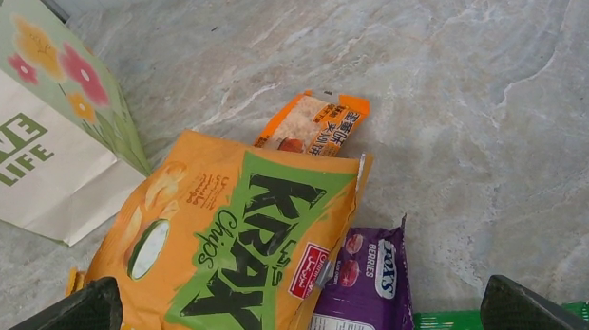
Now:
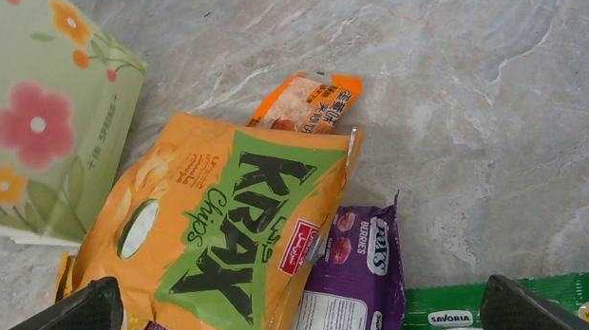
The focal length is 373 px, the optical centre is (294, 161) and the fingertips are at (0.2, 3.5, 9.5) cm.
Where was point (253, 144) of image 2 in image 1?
[263, 166]
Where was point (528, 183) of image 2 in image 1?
[534, 208]
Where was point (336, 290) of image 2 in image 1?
[345, 314]
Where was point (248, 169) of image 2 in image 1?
[258, 191]
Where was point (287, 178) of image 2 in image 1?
[297, 202]
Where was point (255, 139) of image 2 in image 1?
[264, 161]
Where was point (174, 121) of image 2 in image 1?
[183, 140]
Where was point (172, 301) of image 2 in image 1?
[183, 323]
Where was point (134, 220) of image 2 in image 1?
[144, 240]
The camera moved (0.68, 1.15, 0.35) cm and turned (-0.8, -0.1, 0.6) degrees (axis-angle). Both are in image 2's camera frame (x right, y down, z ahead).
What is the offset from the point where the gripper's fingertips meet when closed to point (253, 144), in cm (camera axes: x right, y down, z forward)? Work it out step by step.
Match in image 1: (263, 166)
Lens distortion: small
Corrected for the turn = (263, 166) rotated by (0.8, 0.1, -0.6) degrees = (264, 161)
Disparity in y = 161 - 144 = 17 px
Pixels from centre = 161 - 161 = 0 px
Depth = (focal length * move down - pixels from centre * move ahead) / disparity = (373 * 1.15 - 0 * 0.35) / 17 = (428.95 - 0) / 17 = 428.95 / 17 = 25.2 cm
Right of the camera = (x - centre x) * depth / focal length = (253 - 294) * 25.2 / 373 = -2.8 cm
Down from the camera = (y - centre y) * depth / focal length = (144 - 161) * 25.2 / 373 = -1.1 cm
From the fingertips = (right, down, depth) - fingertips = (-2.8, -1.1, 25.2) - (0.2, 3.5, 9.5) = (-3.0, -4.6, 15.7) cm
Would closing now pinch that exact spot? no
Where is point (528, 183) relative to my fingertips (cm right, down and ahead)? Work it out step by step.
Match in image 1: (534, 208)
Lens distortion: small
Corrected for the turn = (534, 208) rotated by (0.8, 0.1, -0.6) degrees = (535, 200)
Disparity in y = 200 - 183 = 17 px
Pixels from centre = 200 - 161 = 39 px
Depth = (focal length * move down - pixels from centre * move ahead) / disparity = (373 * 1.15 - 39 * 0.35) / 17 = (428.95 - 13.65) / 17 = 415.3 / 17 = 24.4 cm
Right of the camera ~ 15.5 cm
Down from the camera ~ 1.4 cm
From the fingertips = (right, down, depth) - fingertips = (15.5, 1.4, 24.4) - (0.2, 3.5, 9.5) = (15.3, -2.1, 14.9) cm
Would closing now pinch that exact spot? no
